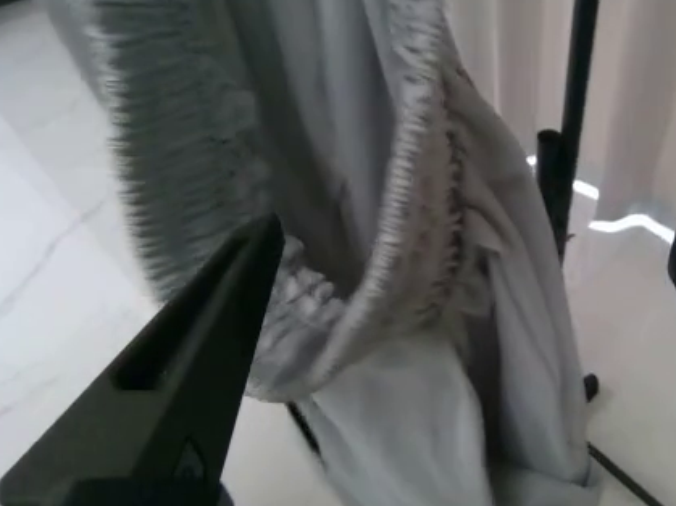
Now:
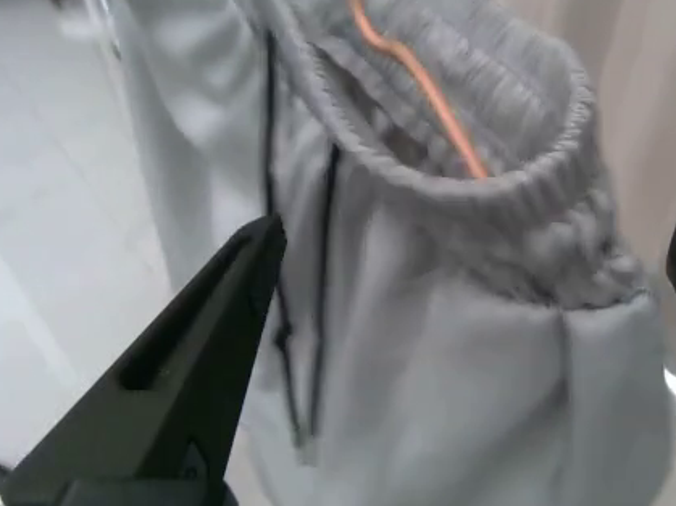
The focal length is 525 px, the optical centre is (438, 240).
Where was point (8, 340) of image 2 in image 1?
[117, 333]
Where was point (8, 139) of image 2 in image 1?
[87, 136]
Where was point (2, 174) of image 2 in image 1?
[87, 171]
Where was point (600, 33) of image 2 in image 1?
out of view
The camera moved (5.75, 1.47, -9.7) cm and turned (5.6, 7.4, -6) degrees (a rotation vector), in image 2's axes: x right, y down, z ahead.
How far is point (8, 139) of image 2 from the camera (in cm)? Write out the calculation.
Same point in image 1: (87, 136)
Lens distortion: small
Corrected for the turn = (87, 136) rotated by (-5.6, -7.4, 6) degrees = (-1, 138)
Parallax in x = -1 − 8 = -9 px, too small to triangulate
Estimated depth ≈ 183.1 cm
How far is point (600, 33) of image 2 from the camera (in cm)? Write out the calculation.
Same point in image 1: out of view, so can't triangulate
Estimated depth ≈ 106.6 cm
